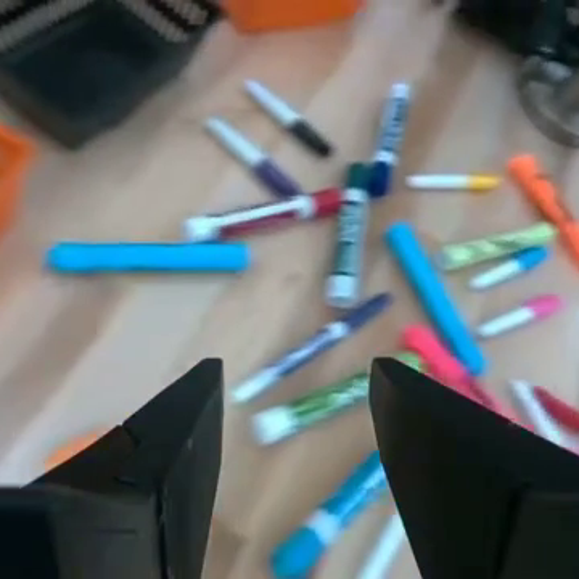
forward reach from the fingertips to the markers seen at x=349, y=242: 26 cm
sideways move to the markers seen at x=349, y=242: right: 6 cm
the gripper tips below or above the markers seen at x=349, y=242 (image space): below
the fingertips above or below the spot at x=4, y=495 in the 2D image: above
